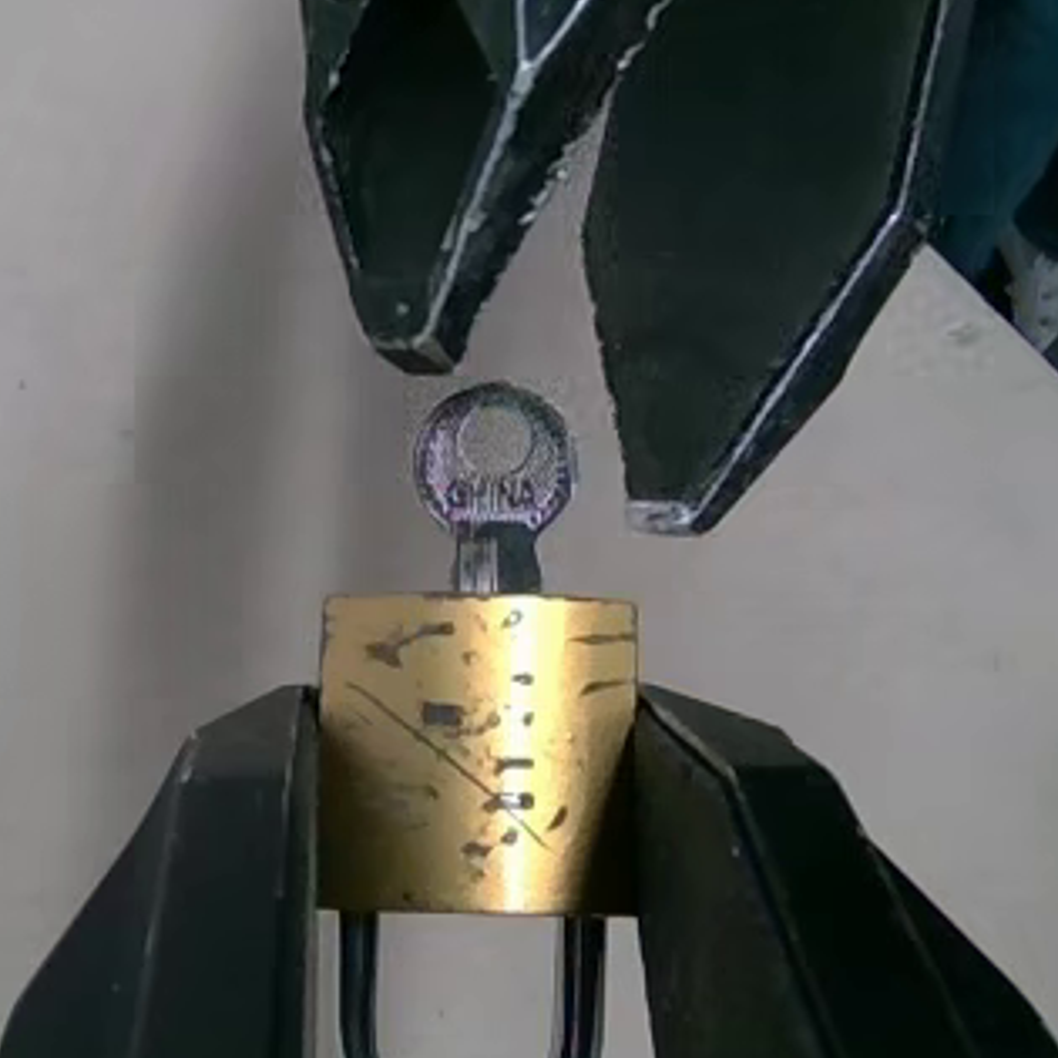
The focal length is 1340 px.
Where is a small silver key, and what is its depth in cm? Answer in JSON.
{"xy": [495, 445], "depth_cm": 10.2}
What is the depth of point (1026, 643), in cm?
21.0
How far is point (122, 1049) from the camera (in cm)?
6.2
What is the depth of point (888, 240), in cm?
8.8
